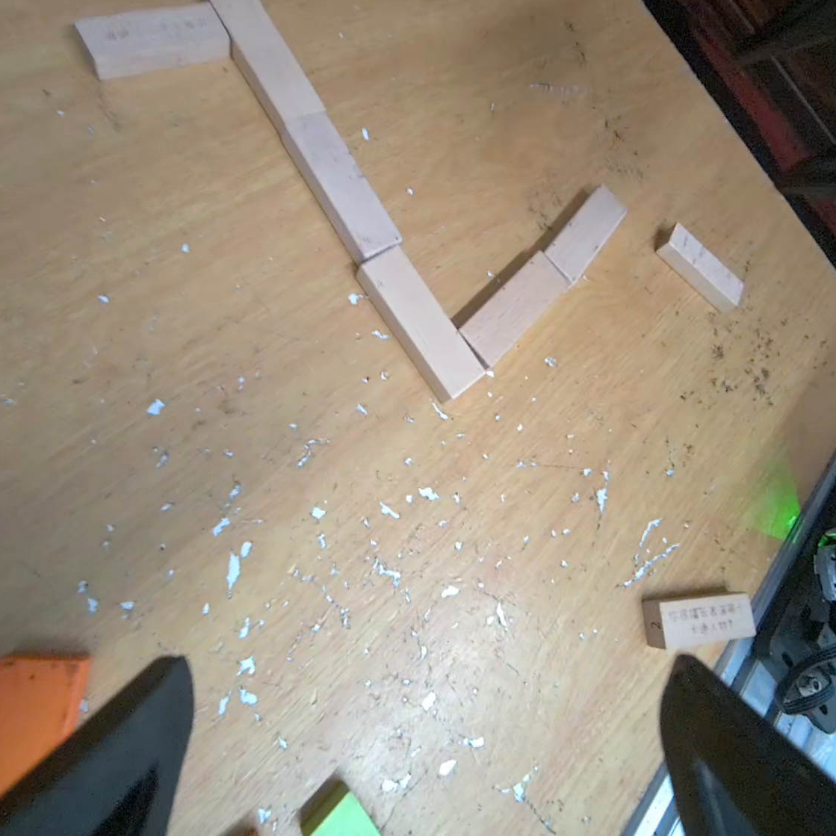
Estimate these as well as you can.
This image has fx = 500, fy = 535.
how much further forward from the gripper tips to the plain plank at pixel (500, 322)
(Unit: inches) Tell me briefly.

I'd say 9.4 inches.

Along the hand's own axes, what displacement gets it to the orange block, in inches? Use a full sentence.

It needs 5.6 inches to the left, 3.5 inches down and 2.4 inches forward.

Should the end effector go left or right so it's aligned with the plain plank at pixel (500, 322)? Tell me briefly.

The answer is right.

